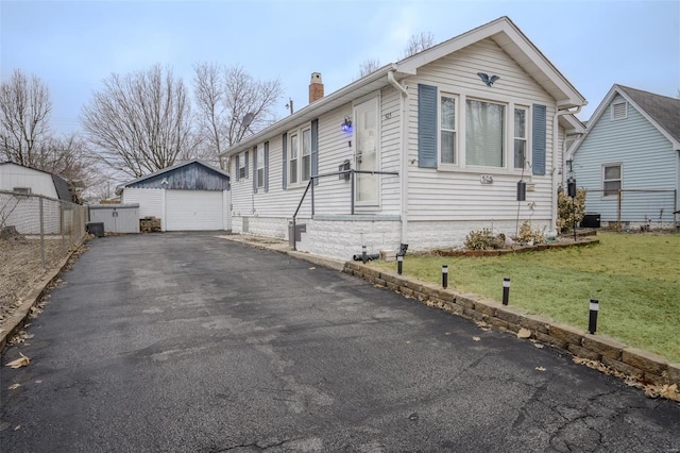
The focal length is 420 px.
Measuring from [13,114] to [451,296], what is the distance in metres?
36.1

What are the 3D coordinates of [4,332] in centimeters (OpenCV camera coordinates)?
(-323, 102, 403)

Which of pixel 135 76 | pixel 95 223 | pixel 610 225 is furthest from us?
pixel 135 76

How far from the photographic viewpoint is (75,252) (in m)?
11.7

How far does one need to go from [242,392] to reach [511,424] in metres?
1.80

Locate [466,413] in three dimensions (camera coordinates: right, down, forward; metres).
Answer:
(0.83, 1.21, 2.72)

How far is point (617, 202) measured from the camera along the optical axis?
16906 mm

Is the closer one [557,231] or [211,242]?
[557,231]

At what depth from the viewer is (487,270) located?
694 cm

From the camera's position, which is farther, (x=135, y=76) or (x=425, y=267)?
(x=135, y=76)

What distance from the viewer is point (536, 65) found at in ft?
31.9

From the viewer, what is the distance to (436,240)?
9.09 m

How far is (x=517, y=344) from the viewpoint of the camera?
13.3 ft

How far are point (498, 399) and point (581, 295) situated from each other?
303 centimetres

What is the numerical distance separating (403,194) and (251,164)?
1004cm

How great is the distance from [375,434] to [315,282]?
4619mm

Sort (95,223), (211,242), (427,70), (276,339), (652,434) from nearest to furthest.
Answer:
1. (652,434)
2. (276,339)
3. (427,70)
4. (211,242)
5. (95,223)

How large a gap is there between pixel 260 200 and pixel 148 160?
830 inches

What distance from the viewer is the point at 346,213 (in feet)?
33.8

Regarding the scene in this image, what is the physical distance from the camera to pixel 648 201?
16.1 meters

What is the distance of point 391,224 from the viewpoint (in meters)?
8.53

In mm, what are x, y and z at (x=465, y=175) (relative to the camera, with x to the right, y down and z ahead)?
(2816, -1129, 9359)

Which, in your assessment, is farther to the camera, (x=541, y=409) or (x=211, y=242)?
(x=211, y=242)
